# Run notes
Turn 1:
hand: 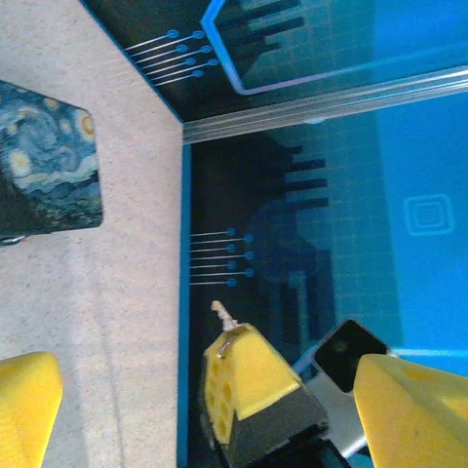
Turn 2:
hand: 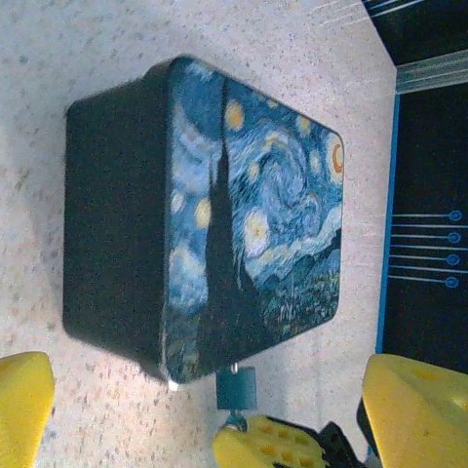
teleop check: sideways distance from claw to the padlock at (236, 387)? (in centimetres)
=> Right by 1.8cm
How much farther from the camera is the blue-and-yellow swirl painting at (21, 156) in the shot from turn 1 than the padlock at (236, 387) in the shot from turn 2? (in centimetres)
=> 9.6cm
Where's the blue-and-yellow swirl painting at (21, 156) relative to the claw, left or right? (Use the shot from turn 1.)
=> Left
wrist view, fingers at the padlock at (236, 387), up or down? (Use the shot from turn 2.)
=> Down
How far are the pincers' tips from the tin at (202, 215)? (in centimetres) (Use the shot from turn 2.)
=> Approx. 7.2cm
